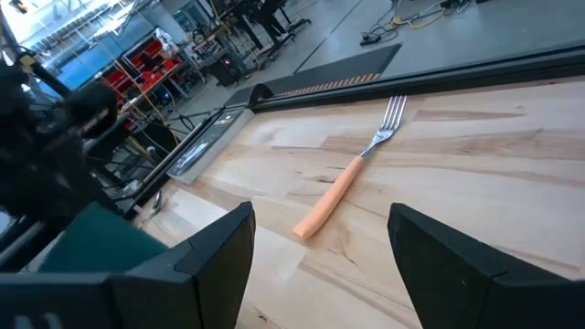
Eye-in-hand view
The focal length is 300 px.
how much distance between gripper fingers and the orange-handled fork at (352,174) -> 21.3 centimeters
